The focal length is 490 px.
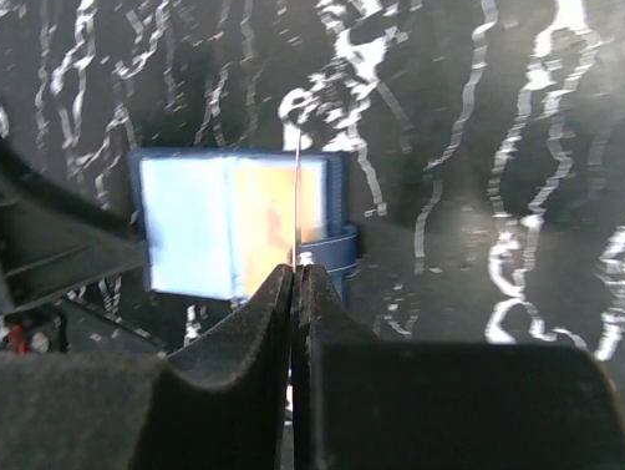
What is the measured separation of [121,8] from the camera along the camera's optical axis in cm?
33.6

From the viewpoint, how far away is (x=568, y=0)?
213 mm

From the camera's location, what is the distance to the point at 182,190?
0.329 metres

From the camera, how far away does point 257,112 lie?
0.997ft

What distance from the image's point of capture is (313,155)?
288 mm

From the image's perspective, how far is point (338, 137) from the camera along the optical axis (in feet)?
0.925

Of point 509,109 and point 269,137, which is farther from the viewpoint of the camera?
point 269,137

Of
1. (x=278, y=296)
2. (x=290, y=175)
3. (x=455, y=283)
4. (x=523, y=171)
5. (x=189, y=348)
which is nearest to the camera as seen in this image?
(x=189, y=348)

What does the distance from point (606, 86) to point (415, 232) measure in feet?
0.381

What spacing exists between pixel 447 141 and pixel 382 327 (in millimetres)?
117

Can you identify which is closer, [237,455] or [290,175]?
[237,455]

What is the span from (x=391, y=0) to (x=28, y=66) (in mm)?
311

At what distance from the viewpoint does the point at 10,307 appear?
0.281 m

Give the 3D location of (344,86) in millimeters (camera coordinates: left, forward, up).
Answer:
(-18, 273, 83)

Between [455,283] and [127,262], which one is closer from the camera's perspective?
[455,283]

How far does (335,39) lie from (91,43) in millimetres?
199

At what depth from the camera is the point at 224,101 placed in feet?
1.027

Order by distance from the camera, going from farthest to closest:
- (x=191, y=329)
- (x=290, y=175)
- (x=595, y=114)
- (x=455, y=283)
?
(x=191, y=329), (x=290, y=175), (x=455, y=283), (x=595, y=114)

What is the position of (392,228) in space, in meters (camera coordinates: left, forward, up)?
(-0.046, 0.280, 0.004)

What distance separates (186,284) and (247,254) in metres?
0.057

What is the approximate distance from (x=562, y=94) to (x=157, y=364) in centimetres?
23.9

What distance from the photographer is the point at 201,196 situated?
324 mm

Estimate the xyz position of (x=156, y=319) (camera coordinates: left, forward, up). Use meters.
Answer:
(0.124, 0.392, -0.067)
